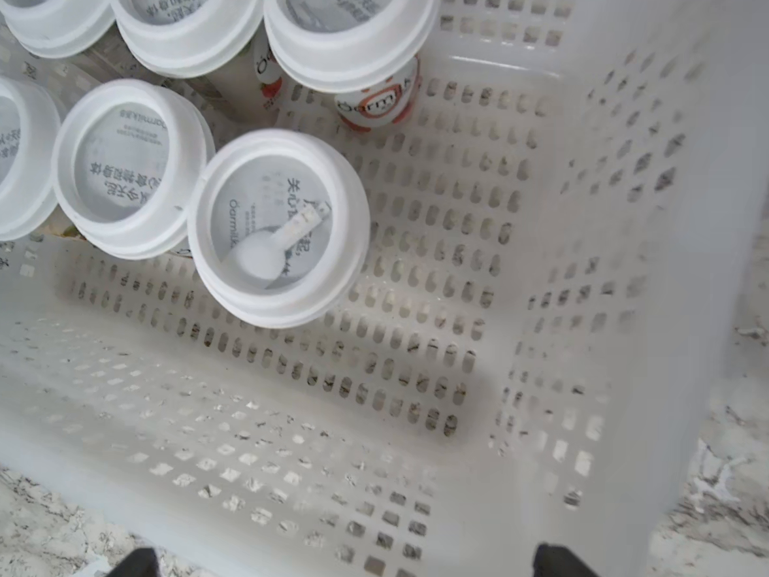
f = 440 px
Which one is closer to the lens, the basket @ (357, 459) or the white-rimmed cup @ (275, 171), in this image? the white-rimmed cup
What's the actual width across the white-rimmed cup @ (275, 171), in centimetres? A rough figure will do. approximately 7 cm
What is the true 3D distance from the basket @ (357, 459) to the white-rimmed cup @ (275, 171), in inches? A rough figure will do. approximately 5 in
